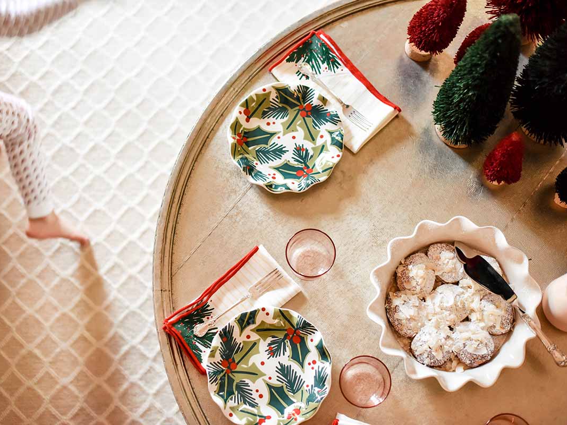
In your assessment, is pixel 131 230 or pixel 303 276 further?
pixel 131 230

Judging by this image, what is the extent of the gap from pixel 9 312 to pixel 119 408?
51 cm

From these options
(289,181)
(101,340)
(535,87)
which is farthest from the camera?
(101,340)

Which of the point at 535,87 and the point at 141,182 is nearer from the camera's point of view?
the point at 535,87

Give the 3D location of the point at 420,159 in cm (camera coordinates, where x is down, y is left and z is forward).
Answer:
(-12, -31, 111)

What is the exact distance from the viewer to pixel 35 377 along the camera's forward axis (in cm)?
167

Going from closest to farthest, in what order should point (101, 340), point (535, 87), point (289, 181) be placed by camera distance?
point (535, 87)
point (289, 181)
point (101, 340)

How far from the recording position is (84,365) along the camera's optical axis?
1675 millimetres

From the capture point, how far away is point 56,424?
1645mm

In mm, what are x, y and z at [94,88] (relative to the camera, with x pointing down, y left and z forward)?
(-470, 715, 1885)

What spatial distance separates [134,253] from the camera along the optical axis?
1763 millimetres

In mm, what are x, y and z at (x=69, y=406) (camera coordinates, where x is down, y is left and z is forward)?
(644, 710, 1653)

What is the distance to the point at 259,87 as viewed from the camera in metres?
1.15

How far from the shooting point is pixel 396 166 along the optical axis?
1107 mm

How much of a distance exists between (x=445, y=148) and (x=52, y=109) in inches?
57.8

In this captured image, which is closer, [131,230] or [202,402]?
[202,402]

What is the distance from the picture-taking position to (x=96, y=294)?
68.1 inches

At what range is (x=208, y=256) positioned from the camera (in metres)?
1.06

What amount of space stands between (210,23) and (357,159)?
1.13 meters

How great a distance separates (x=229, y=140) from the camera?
1096 millimetres

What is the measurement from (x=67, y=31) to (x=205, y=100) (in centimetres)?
61

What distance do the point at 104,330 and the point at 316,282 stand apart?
0.98 metres

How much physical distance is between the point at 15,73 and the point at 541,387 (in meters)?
2.00
